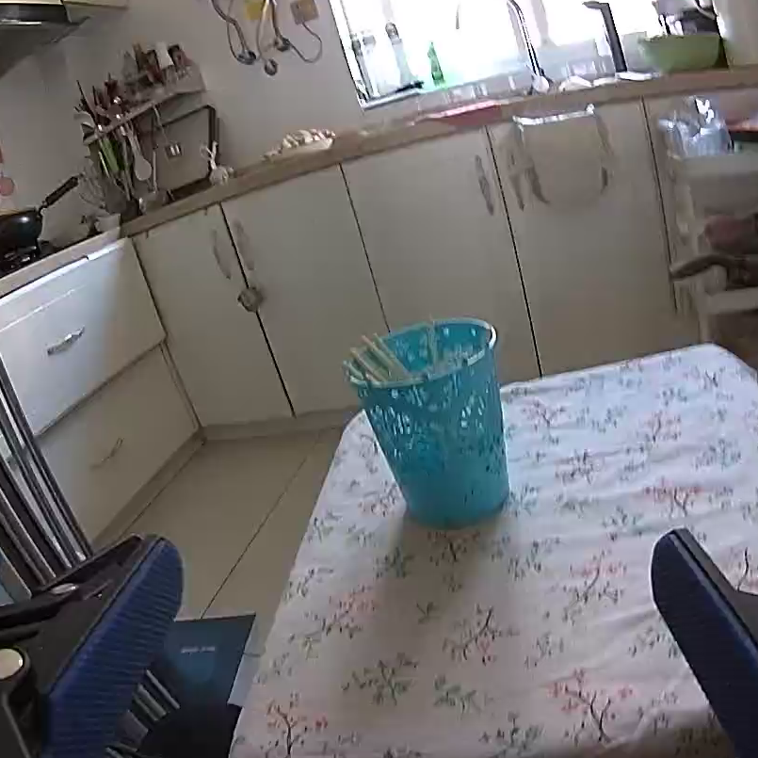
How long is the teal perforated basket at (x=436, y=426) in reality? A rough figure will do. Write numbers in words.

Nineteen centimetres

Looking at the teal perforated basket at (x=436, y=426), how wide is it? A rough figure will do. Write numbers in words.

Eleven centimetres

